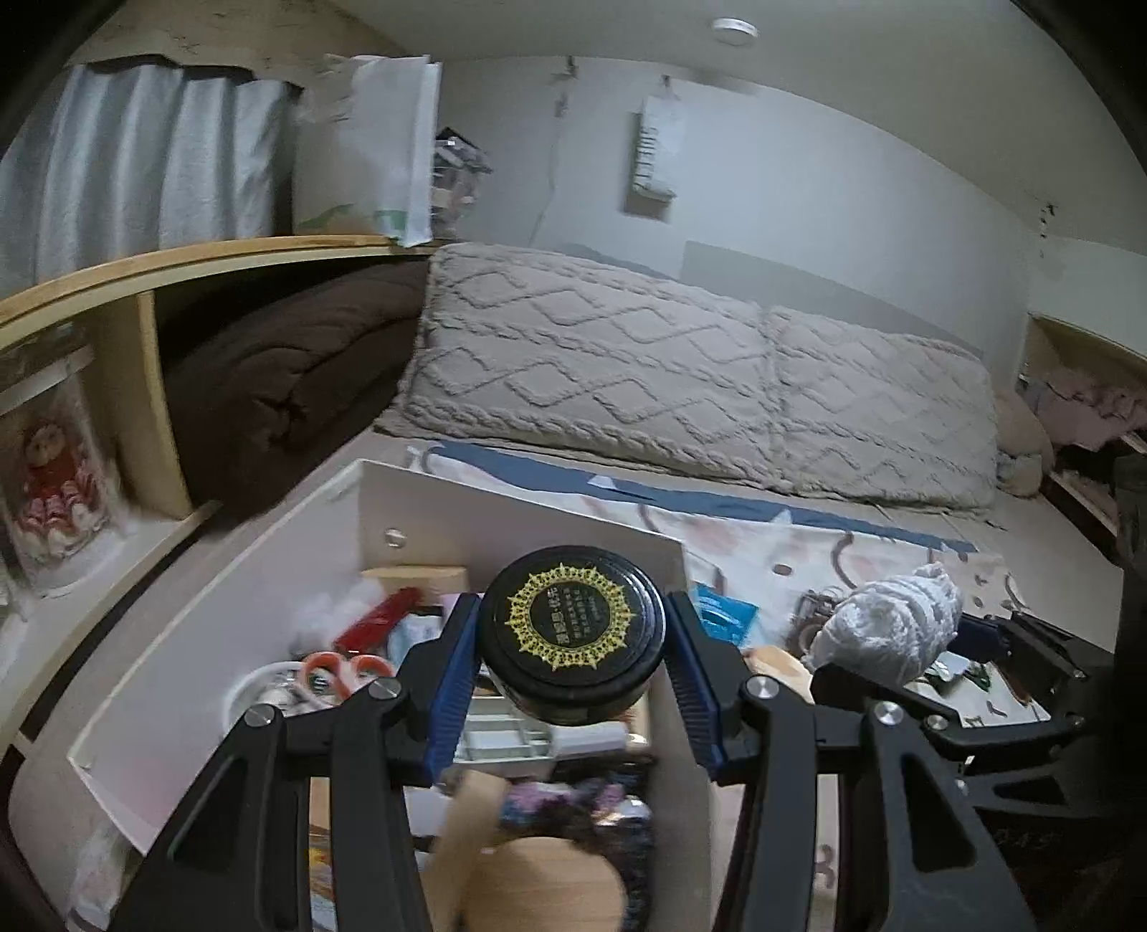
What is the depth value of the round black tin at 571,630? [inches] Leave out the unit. 4.0
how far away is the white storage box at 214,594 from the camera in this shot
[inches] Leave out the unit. 6.7
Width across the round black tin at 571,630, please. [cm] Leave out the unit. 4.5
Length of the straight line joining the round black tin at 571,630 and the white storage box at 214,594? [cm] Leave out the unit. 19.9
